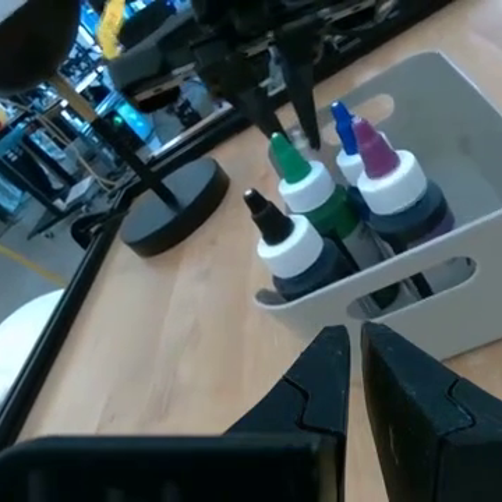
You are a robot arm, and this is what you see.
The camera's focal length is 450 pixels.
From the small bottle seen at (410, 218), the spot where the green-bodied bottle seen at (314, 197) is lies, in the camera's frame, 0.04 meters left, 0.01 meters up and 0.03 meters forward.
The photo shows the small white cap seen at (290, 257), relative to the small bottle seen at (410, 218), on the left.
